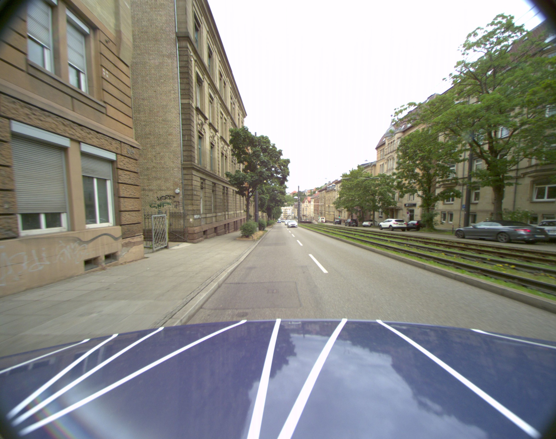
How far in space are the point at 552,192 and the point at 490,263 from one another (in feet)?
75.6

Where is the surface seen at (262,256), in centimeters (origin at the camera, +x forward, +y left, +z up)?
(900, 75, -162)

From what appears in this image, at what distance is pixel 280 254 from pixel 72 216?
724 centimetres

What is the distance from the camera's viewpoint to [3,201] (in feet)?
11.8

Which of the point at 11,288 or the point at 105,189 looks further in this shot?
the point at 105,189

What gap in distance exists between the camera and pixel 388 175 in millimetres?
34075

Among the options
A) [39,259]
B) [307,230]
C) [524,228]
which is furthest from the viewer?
[307,230]

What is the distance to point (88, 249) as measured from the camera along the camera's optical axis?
519 cm

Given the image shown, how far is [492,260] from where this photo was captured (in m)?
7.18

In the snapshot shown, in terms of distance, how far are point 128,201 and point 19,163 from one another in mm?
2649

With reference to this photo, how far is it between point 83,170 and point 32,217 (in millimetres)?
1673

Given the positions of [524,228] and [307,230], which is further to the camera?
[307,230]

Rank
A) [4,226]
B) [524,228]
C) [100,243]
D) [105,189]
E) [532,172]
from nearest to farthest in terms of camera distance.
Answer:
[4,226] → [100,243] → [105,189] → [524,228] → [532,172]

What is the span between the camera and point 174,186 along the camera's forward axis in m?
11.8

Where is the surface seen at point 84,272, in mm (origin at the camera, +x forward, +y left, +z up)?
(5263, 5237, -1368)

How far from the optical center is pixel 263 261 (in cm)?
801

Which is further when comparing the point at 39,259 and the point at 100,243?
the point at 100,243

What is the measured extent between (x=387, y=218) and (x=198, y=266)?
44044mm

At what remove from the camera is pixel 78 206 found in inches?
197

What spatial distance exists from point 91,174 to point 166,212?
6607mm

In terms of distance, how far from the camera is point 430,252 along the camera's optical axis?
28.0 feet

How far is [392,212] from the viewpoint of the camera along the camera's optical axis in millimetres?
40546

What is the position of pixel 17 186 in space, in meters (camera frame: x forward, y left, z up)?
(3.91, 5.25, 0.70)
